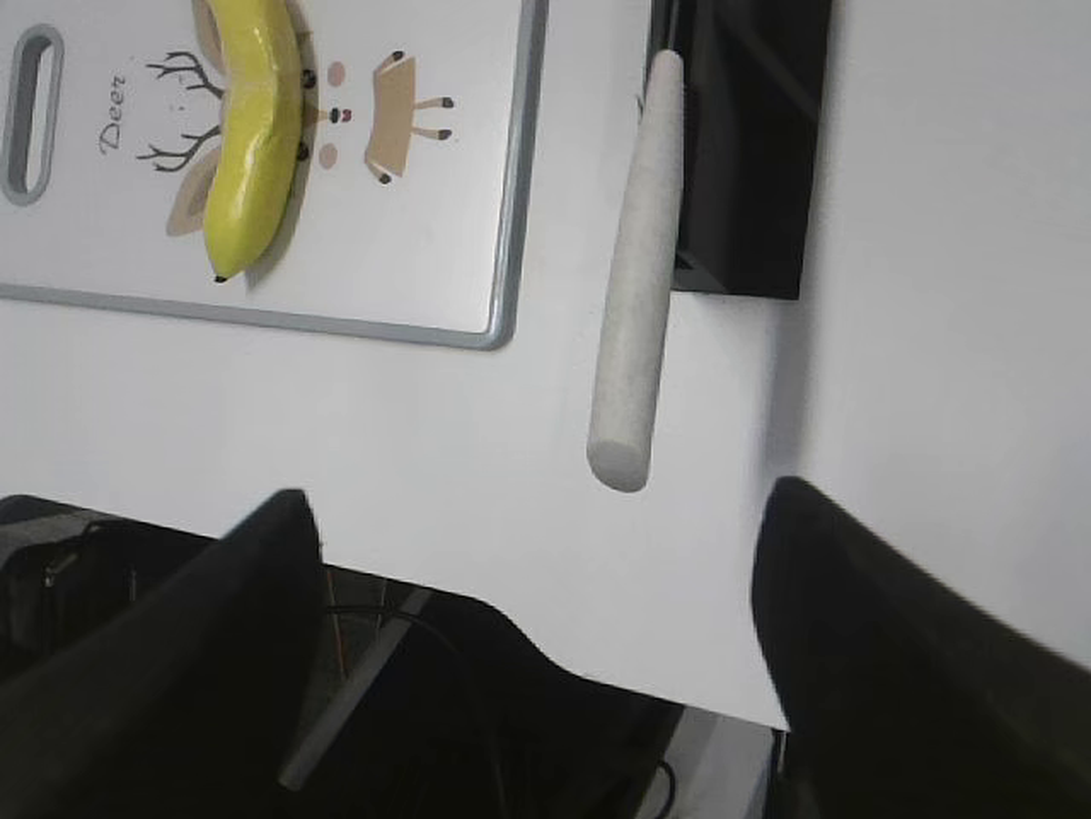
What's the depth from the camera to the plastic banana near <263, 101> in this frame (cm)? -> 41.7
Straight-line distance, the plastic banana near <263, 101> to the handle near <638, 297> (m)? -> 0.268
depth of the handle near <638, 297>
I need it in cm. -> 24.1
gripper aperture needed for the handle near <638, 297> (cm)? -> 1.8
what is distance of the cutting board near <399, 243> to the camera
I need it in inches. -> 16.6
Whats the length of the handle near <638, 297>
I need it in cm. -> 13.1
